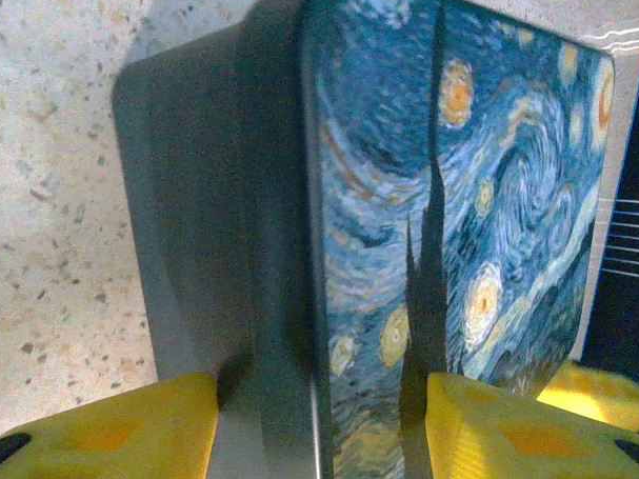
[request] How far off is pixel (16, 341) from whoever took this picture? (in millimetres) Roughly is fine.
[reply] 96
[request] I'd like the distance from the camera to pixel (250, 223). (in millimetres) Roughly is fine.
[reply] 65
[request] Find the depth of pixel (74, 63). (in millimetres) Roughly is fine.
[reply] 97
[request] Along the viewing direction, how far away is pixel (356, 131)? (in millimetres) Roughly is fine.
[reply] 61
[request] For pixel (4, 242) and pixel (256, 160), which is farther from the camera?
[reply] pixel (4, 242)
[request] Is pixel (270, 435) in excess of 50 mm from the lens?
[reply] yes
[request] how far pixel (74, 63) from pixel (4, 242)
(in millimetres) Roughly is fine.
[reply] 45
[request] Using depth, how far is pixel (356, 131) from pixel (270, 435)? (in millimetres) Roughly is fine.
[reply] 57
